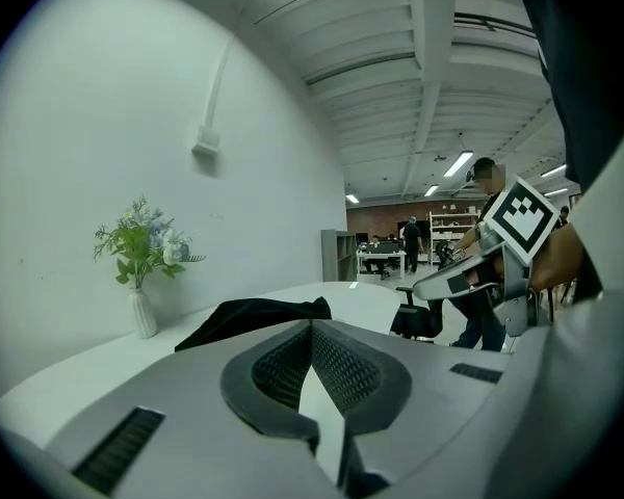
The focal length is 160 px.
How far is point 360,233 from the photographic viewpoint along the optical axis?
474.6 centimetres

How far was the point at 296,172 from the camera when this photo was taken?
3.363 ft

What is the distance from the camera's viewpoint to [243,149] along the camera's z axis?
0.61 meters

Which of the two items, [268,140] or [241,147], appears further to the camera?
[268,140]

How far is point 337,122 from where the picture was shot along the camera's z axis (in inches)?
77.25

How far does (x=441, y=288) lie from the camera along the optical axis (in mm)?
149

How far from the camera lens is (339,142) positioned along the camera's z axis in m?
2.18

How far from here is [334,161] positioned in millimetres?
1841

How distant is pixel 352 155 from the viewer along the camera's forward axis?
2941 mm

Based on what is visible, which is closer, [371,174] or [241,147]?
[241,147]

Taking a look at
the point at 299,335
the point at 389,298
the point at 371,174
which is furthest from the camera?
the point at 371,174

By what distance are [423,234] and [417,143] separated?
3.04 m

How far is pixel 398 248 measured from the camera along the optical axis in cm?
357.5

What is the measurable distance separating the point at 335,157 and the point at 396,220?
11.343 feet

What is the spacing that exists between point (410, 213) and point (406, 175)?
1.21 m

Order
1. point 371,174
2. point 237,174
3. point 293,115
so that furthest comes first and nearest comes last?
point 371,174 → point 293,115 → point 237,174

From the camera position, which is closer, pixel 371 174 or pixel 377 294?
pixel 377 294

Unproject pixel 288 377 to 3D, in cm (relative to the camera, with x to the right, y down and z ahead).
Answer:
(-1.4, 8.0, 8.2)

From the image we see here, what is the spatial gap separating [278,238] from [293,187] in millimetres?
388

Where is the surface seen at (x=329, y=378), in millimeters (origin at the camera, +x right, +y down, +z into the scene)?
(12, 87, 88)

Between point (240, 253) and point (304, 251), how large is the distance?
0.54m

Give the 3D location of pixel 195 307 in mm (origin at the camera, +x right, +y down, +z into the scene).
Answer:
(-387, 196, 434)

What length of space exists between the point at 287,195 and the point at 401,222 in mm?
4550
